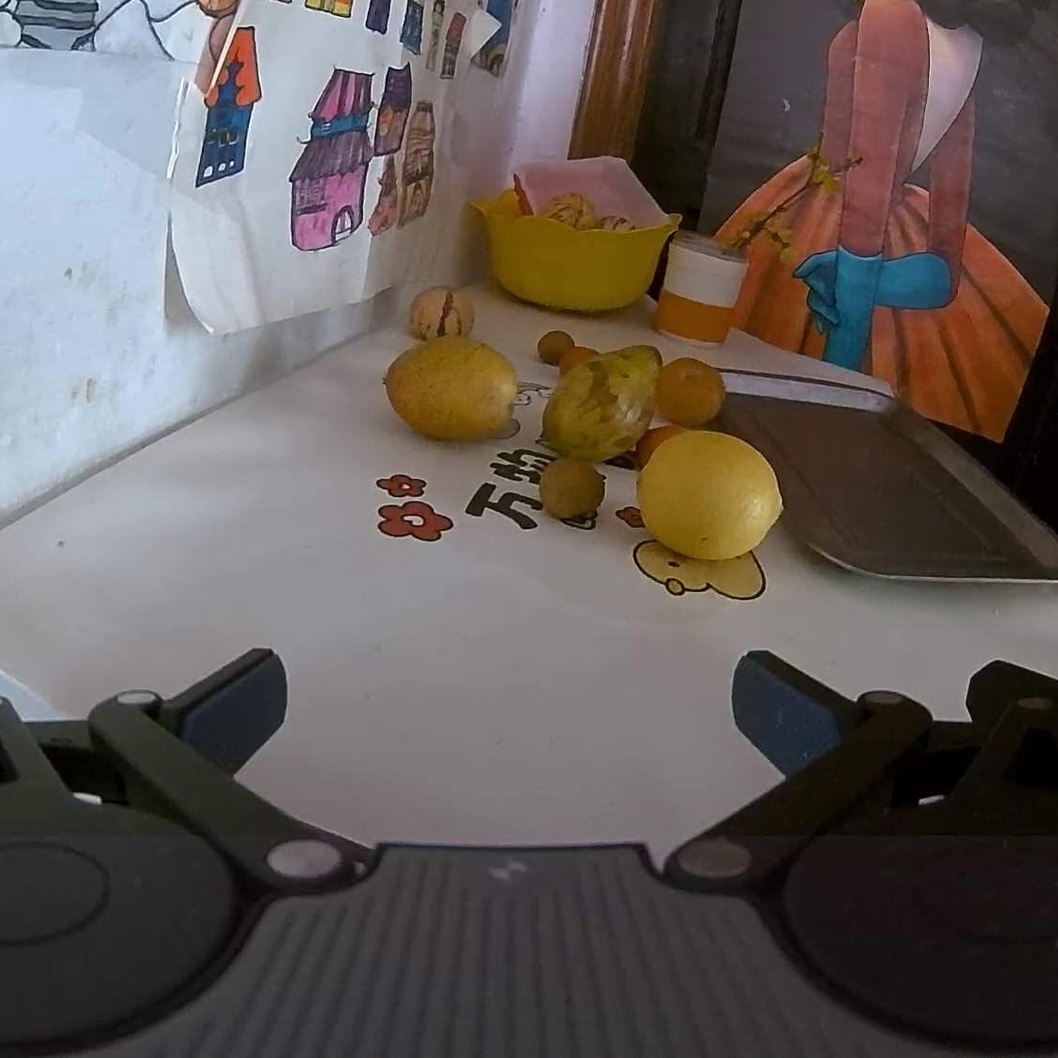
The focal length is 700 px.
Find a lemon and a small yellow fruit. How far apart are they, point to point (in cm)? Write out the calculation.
Lemon: pixel (710, 498), depth ≈ 27.5 cm
Small yellow fruit: pixel (448, 388), depth ≈ 33.7 cm
Gap in the image plane ≈ 12.2 cm
Depth gap = 33.7 - 27.5 = 6.2 cm
Straight-line distance = √(gap in the image plane² + depth gap²) = √(12.2² + 6.2²) = 13.7 cm
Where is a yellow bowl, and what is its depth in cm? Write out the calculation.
Position in the image: (553, 264)
Opposite edges: (489, 242), (655, 268)
Size in pixels = √((655 - 489)² + (268 - 242)²) = 168 px
Physical size ≈ 16.5 cm
Distance from the camera = focal length · physical size / size in pixels = 700 · 16.5 / 168 = 68.8 cm
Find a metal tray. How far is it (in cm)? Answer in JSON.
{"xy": [878, 489], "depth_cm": 40.7}
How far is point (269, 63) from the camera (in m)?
0.289
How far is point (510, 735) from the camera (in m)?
0.191
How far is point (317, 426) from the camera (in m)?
0.351
